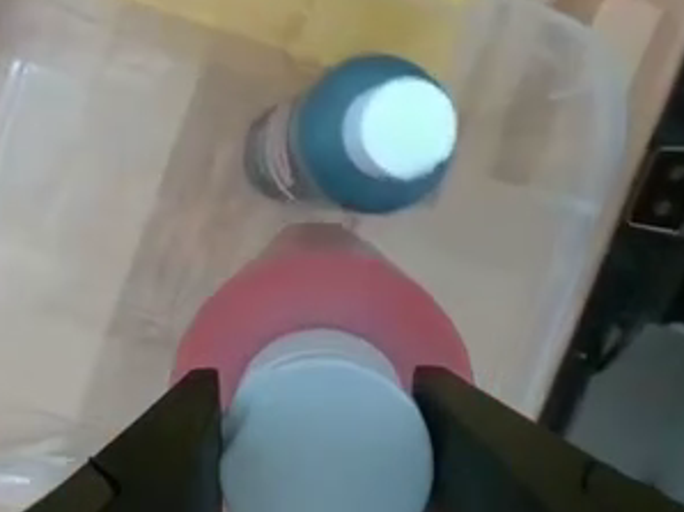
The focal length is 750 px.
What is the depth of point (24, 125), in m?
0.347
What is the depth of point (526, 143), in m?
0.381
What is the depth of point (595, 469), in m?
0.073
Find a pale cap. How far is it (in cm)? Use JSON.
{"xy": [317, 458], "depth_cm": 9.3}
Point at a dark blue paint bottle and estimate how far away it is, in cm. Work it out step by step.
Position in the image: (363, 129)
Edge pixels: (351, 58), (351, 210)
Size in the image = 210 - 58 = 152 px
Actual size: about 4.5 cm
Depth = focal length * actual size / size in the image = 750 * 4.5 / 152 = 22.2 cm
